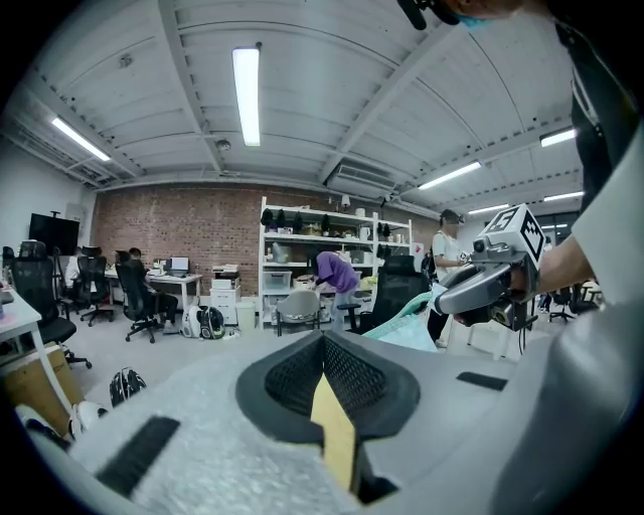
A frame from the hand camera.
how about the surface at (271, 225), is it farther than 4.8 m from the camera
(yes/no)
no
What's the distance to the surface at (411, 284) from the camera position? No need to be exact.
1.2 m
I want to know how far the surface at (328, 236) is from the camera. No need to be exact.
2.7 m
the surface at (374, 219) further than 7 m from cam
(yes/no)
no
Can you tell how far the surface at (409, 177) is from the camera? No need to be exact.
2.7 m
